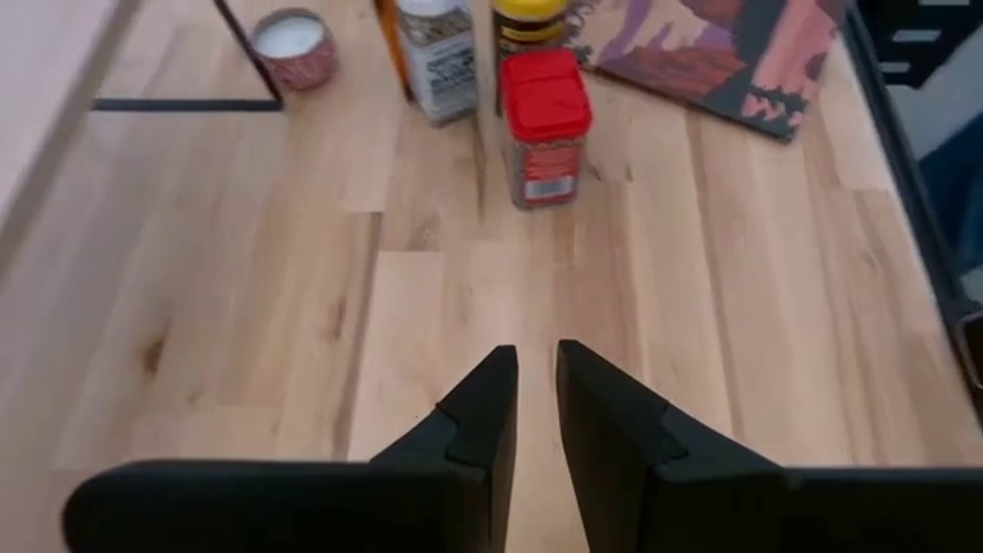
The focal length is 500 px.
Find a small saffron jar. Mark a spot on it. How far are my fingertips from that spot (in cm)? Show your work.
Where the fingertips would meet: pixel (541, 368), depth ≈ 11.0 cm
Small saffron jar: pixel (547, 102), depth ≈ 28.6 cm
Ahead = object depth - fingertip depth = 28.6 - 11.0 = 17.6 cm
Right of the fingertips ≈ 2.0 cm
Down from the fingertips ≈ -12.2 cm
Total distance = √(ahead² + right² + down²) = √(17.6² + 2.0² + (-12.2)²) = 21.5 cm
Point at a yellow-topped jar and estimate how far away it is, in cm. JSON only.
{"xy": [538, 31], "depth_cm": 30.6}
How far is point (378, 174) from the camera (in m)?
0.370
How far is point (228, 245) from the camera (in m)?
0.349
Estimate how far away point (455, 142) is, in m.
0.380
